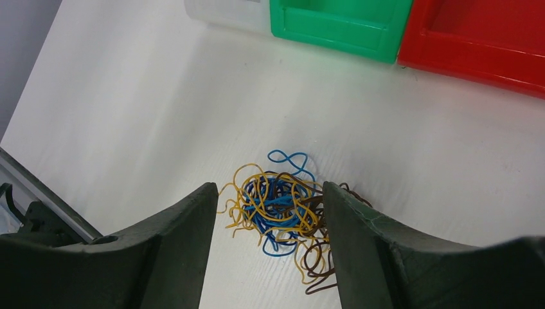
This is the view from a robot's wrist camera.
Input: Does the end effector need a leftward or rightward shift to align with the red plastic bin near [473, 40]?
(A) left
(B) right
Output: (B)
Input: Compute the distance along the gripper's forward axis from the finger tips to the red plastic bin.
(A) 98 millimetres
(B) 147 millimetres
Output: (A)
